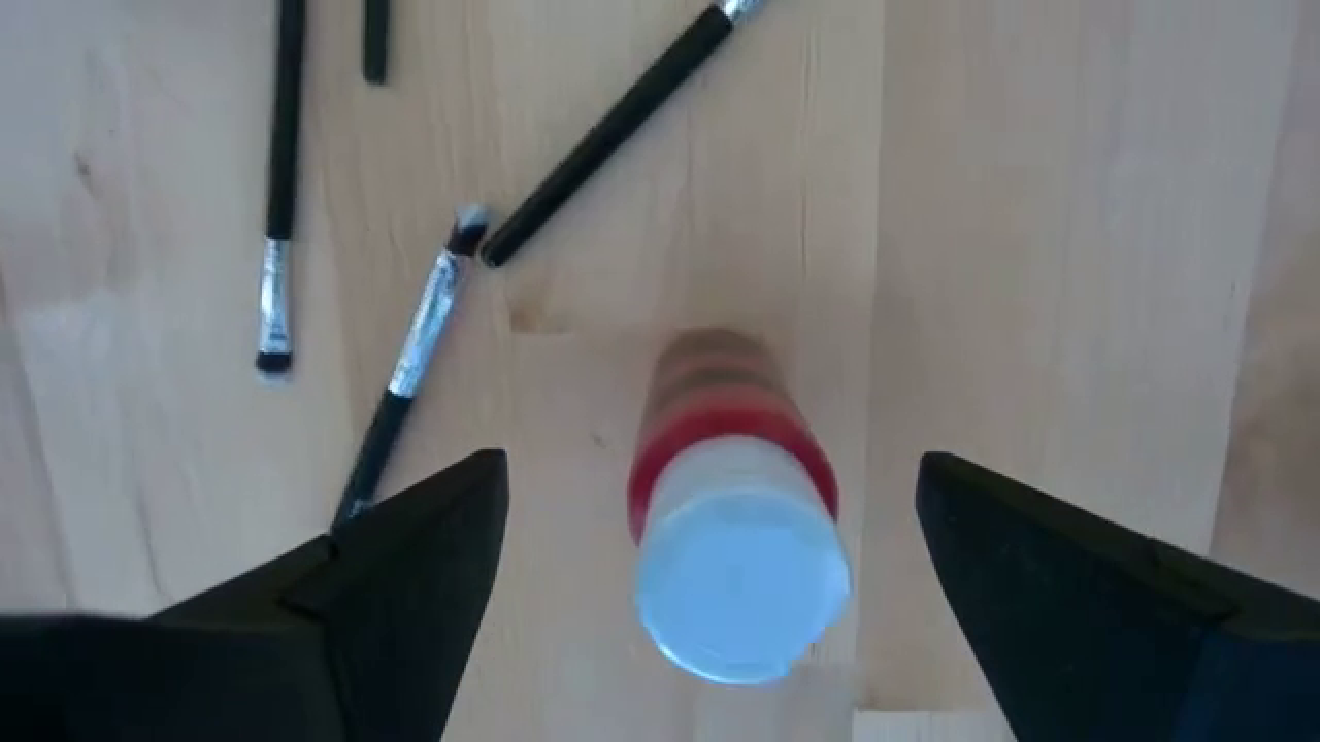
I need the width of the white cap.
Answer: 2.5 centimeters wide.
